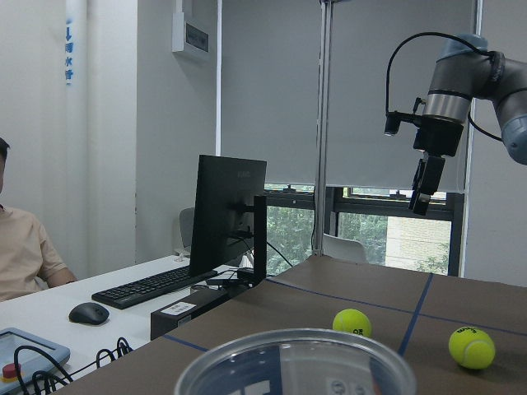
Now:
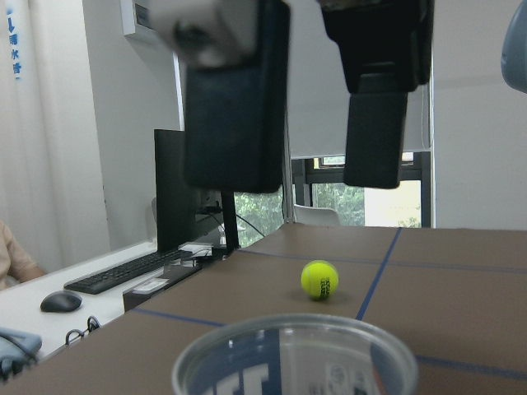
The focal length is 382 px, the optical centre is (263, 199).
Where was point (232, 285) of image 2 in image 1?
[261, 319]
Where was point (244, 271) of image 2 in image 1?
[272, 304]
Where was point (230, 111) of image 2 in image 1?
moved
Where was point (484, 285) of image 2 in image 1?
[522, 353]
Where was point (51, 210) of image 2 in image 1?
[83, 212]
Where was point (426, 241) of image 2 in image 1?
[458, 293]
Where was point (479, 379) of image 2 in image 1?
out of view
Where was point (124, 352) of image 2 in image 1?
[155, 382]
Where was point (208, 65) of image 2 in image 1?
moved
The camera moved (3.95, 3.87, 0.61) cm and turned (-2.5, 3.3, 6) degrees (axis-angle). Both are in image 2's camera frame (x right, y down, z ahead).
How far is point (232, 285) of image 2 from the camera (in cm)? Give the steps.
Same point in image 1: (261, 319)
Lens distortion: small
Without the rotation = (261, 319) rotated by (2.5, -3.3, -6) degrees = (251, 302)
Disparity in x = 251 - 232 = 19 px
Pixels from centre = 251 - 263 = -12 px
Depth = (focal length × move right - pixels from centre × move ahead) / disparity = (382 × 3.95 - (-12) × 0.61) / 19 = (1508.9 - (-7.32)) / 19 = 1516.22 / 19 = 79.8 cm
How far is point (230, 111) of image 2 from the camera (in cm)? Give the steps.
Same point in image 1: it moved, so can't triangulate
Estimated depth ≈ 13.5 cm
